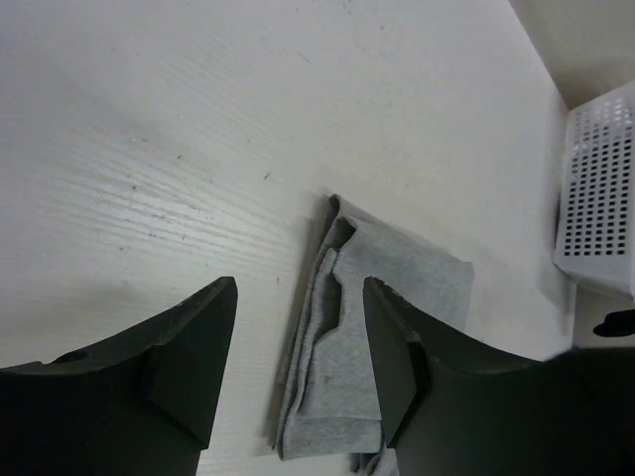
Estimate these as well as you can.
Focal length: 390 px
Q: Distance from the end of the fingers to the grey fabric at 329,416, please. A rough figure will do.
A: 0.15 meters.
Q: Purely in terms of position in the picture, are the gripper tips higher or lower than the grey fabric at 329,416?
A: Higher.
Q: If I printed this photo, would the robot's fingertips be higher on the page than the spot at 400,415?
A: Yes.
